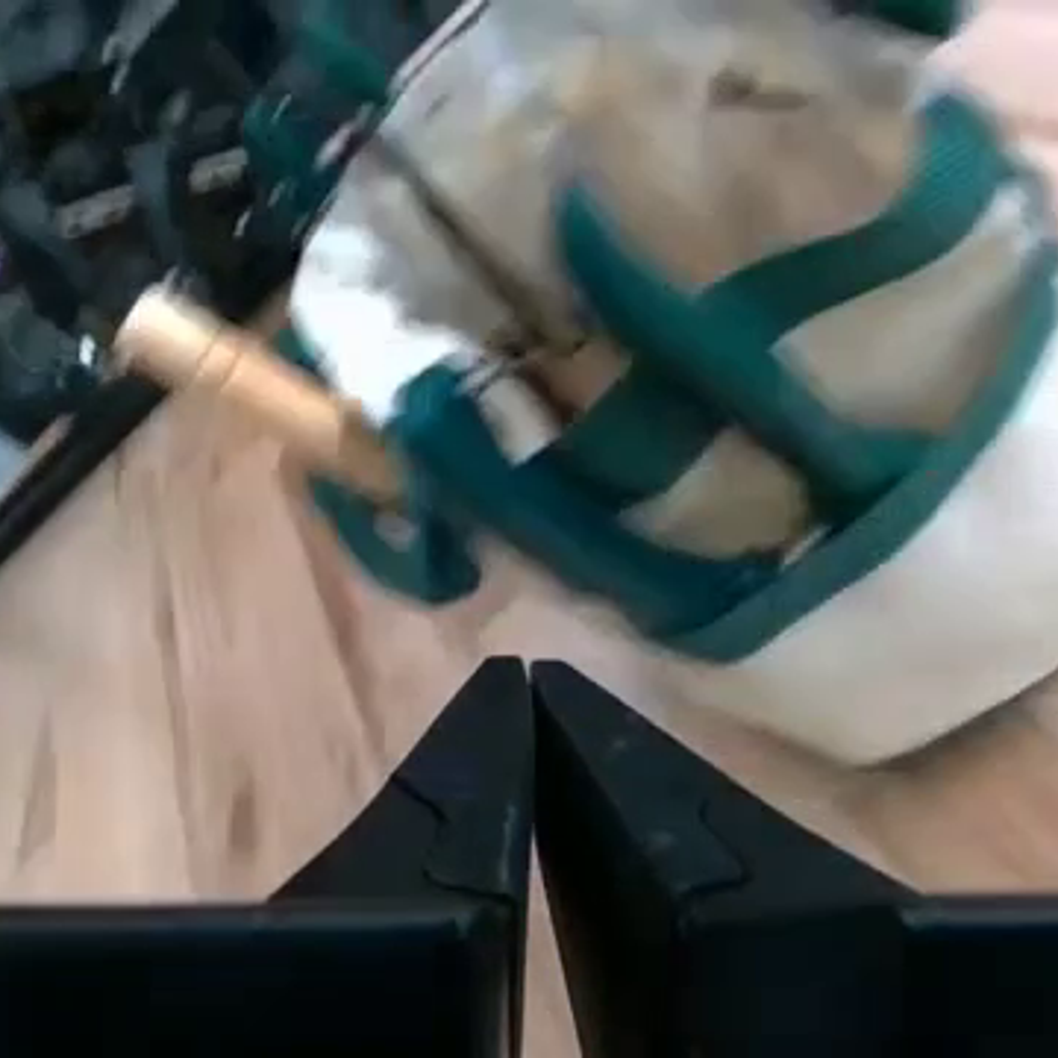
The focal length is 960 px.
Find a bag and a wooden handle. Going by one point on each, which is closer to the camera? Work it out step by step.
Bag: pixel (789, 471), depth: about 15.0 cm
Wooden handle: pixel (180, 342), depth: about 23.0 cm
Comparison: 15.0 < 23.0
Closer: bag
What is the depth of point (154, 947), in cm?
3.5
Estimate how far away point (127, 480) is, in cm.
69.2
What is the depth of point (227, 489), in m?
0.574
